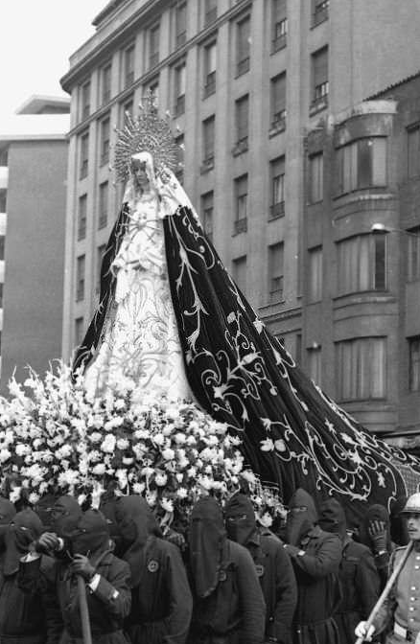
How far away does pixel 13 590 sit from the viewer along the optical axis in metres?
9.26

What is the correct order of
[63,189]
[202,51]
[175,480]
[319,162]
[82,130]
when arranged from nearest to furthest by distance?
[175,480] → [319,162] → [202,51] → [82,130] → [63,189]

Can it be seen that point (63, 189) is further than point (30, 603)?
Yes

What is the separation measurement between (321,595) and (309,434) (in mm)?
3779

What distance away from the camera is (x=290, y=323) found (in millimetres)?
39724

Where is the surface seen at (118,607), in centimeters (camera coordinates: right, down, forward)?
(-55, 171, 824)

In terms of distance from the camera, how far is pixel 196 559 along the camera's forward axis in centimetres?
945

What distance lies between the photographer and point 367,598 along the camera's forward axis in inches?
427

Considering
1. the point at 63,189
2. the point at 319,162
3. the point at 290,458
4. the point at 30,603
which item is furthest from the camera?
the point at 63,189

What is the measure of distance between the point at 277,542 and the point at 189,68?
3826 centimetres

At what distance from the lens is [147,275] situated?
14.9m

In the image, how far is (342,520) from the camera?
10987 mm

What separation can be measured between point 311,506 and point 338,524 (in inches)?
13.3

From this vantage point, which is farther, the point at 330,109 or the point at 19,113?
the point at 19,113

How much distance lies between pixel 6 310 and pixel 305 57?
3149 cm

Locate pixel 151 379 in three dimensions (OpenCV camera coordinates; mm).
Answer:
(-611, 591, 14212)

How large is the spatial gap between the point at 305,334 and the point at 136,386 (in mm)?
25112

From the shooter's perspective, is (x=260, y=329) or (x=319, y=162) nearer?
(x=260, y=329)

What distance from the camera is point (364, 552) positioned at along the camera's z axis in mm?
11021

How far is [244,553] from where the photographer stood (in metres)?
9.65

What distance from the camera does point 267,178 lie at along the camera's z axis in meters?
41.7

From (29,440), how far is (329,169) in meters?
27.0

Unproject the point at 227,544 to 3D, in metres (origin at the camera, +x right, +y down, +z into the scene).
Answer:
(0.12, 1.57, 9.67)
